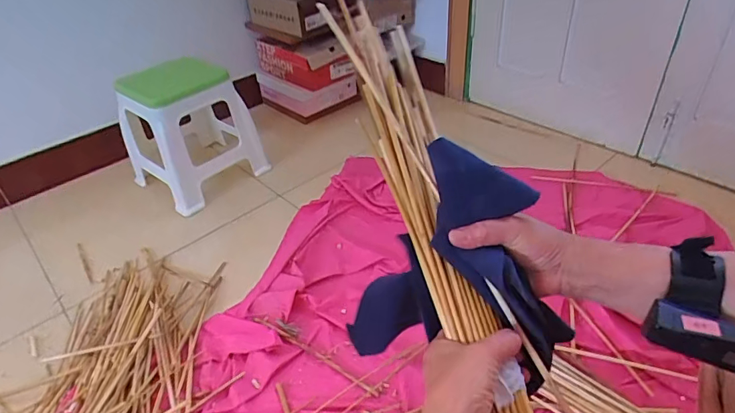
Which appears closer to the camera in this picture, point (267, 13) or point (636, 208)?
point (636, 208)

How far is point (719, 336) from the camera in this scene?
1.108 feet

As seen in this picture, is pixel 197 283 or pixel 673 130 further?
pixel 673 130

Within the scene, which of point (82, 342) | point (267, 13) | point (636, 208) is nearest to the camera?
point (82, 342)

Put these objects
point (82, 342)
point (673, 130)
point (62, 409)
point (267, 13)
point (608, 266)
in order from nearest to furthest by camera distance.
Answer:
point (608, 266), point (62, 409), point (82, 342), point (673, 130), point (267, 13)

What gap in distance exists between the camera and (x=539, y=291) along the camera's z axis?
418 millimetres

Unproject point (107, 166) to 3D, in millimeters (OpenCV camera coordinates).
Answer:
(-788, -121, 1420)

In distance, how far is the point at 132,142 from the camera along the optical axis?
137.0 centimetres

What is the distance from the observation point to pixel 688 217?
109.7 centimetres

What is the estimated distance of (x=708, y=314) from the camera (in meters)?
0.359

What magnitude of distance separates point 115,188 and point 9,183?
0.301 m

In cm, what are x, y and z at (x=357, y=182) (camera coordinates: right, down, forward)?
(-2.6, -6.3, 124.3)

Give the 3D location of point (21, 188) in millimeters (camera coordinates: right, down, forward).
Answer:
(-1025, -53, 1389)

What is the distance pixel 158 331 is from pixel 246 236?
0.350 meters

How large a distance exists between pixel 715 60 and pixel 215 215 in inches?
53.86

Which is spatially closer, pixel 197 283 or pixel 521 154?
pixel 197 283

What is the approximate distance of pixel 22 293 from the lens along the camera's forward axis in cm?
110.4

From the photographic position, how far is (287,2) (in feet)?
4.519

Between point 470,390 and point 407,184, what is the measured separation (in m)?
0.182

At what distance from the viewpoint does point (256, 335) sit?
931 millimetres

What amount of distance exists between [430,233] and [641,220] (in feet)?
2.979

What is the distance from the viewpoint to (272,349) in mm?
913

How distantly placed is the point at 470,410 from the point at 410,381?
53.9 cm
